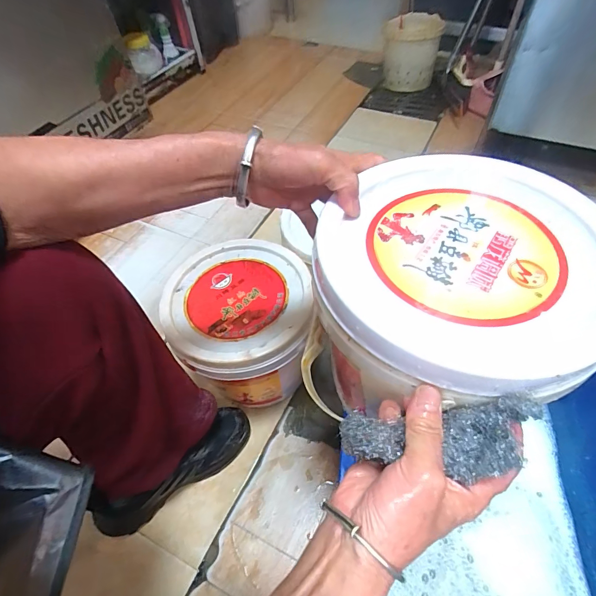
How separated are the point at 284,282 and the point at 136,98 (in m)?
0.762

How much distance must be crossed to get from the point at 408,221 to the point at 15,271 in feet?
1.046

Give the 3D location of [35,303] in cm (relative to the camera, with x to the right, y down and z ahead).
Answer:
(-20.7, 0.5, 30.0)

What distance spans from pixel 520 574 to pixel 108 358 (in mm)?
604

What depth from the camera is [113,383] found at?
1.185 feet

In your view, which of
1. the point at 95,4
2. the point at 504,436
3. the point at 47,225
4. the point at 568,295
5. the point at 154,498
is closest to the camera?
the point at 504,436

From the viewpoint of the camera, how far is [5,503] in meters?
0.290

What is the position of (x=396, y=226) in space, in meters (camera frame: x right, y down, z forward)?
(0.086, -0.062, 0.317)

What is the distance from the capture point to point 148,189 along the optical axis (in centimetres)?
31.8

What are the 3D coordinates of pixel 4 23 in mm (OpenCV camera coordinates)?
(-607, -569, 821)

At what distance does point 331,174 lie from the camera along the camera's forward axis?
30.6 centimetres

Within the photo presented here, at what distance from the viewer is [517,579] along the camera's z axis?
479 millimetres

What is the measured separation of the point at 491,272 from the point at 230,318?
39.1 centimetres

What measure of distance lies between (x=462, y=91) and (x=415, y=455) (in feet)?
4.642

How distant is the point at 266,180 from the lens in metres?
0.321

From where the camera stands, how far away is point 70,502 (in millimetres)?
304

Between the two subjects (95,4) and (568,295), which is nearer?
(568,295)

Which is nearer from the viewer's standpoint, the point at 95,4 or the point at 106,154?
the point at 106,154

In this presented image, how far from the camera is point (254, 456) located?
0.655 metres

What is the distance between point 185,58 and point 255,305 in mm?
1446

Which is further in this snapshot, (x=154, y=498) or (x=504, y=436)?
(x=154, y=498)

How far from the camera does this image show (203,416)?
0.566 metres

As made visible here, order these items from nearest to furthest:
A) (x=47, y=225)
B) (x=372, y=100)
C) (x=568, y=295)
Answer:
1. (x=568, y=295)
2. (x=47, y=225)
3. (x=372, y=100)
